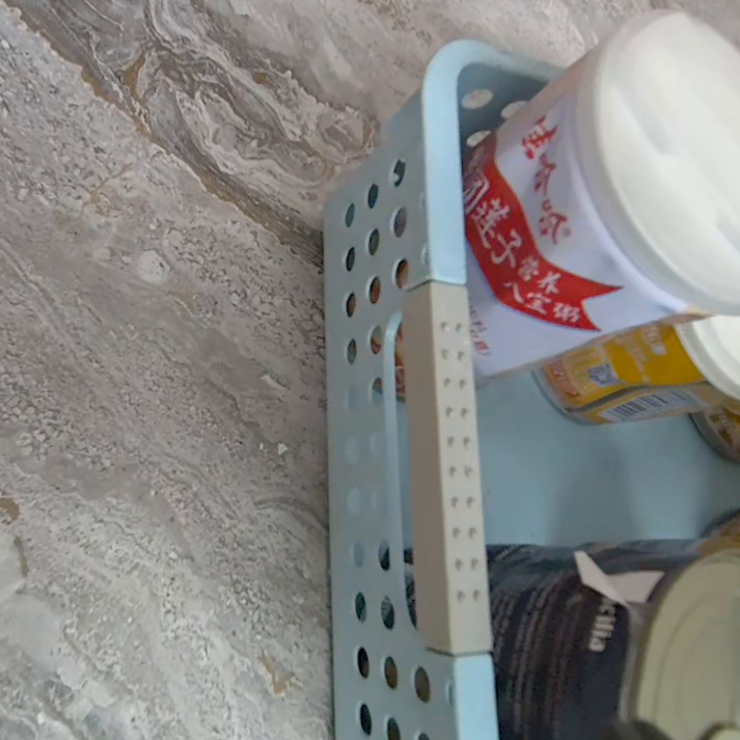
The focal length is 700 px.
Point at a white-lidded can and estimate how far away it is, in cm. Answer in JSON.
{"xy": [679, 152], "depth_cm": 14.5}
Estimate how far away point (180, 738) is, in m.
0.200
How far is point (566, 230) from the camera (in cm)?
15.2
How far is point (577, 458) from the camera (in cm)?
28.0
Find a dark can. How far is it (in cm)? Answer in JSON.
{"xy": [720, 645], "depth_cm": 14.4}
